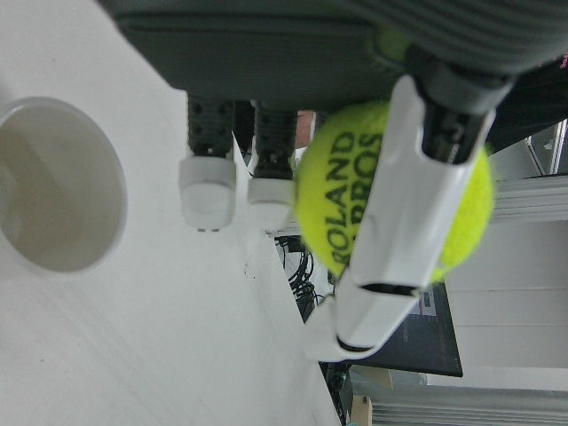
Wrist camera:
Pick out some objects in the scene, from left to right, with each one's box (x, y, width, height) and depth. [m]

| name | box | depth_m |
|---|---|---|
| white cup | [0, 98, 127, 180] | 0.269 |
| black computer monitor | [347, 283, 115, 94] | 1.020 |

